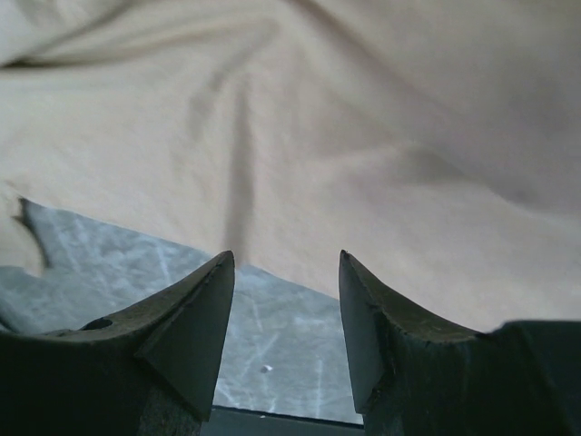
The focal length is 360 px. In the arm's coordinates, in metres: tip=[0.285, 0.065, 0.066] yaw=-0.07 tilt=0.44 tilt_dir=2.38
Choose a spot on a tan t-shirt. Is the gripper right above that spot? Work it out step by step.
Tan t-shirt: pixel (363, 136)
Where the gripper would land: (324, 195)
Offset right in the image ≈ 0.018 m
Offset up in the image ≈ 0.035 m
Image right, in the arm's axes = (cos(yaw), sin(yaw)) = (cos(-0.07), sin(-0.07)) = (0.998, -0.070)
Image up, in the arm's axes = (-sin(yaw), cos(yaw)) = (0.070, 0.998)
Move = offset right * image right + offset up * image up = 0.018 * (0.998, -0.070) + 0.035 * (0.070, 0.998) = (0.020, 0.034) m
Goal = tip + move = (0.285, 0.065) + (0.020, 0.034) = (0.305, 0.099) m
Length of the move = sqrt(0.020^2 + 0.034^2) = 0.039 m
Lined up (within 0.02 m)? 0.039 >= 0.02, so no
